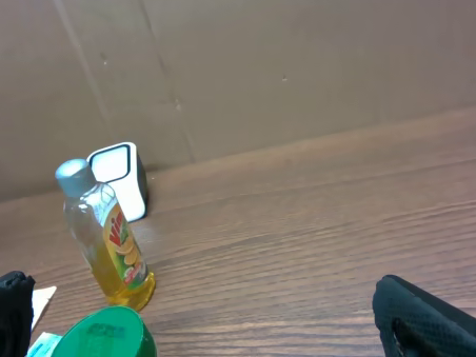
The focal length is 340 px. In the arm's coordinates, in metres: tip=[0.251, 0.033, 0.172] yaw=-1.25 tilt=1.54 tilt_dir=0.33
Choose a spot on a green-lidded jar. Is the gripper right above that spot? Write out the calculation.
Green-lidded jar: at (111, 334)
Going straight down, the gripper lands: below the picture
Gap right in the picture ≈ -0.100 m
Gap up in the picture ≈ 0.084 m
Picture right, in the arm's axes = (cos(yaw), sin(yaw)) = (cos(-1.25), sin(-1.25)) = (0.315, -0.949)
Picture up, in the arm's axes = (-sin(yaw), cos(yaw)) = (0.949, 0.315)
Move = gap right × picture right + gap up × picture up = -0.100 × (0.315, -0.949) + 0.084 × (0.949, 0.315) = (0.048, 0.121) m
Target = tip + move = (0.251, 0.033) + (0.048, 0.121) = (0.299, 0.154) m
Distance to move = √(0.048² + 0.121²) = 0.130 m
Lined up (within 0.02 m)? 0.130 ≥ 0.02, so no
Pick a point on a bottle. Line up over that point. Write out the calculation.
Bottle: at (99, 225)
Going straight down, the gripper lands: below the picture
Gap right in the picture ≈ -0.132 m
Gap up in the picture ≈ 0.187 m
Picture right, in the arm's axes = (cos(yaw), sin(yaw)) = (cos(-1.25), sin(-1.25)) = (0.315, -0.949)
Picture up, in the arm's axes = (-sin(yaw), cos(yaw)) = (0.949, 0.315)
Move = gap right × picture right + gap up × picture up = -0.132 × (0.315, -0.949) + 0.187 × (0.949, 0.315) = (0.136, 0.184) m
Target = tip + move = (0.251, 0.033) + (0.136, 0.184) = (0.387, 0.217) m
Distance to move = √(0.136² + 0.184²) = 0.229 m
Lined up before the move (within 0.02 m)? 0.229 ≥ 0.02, so no
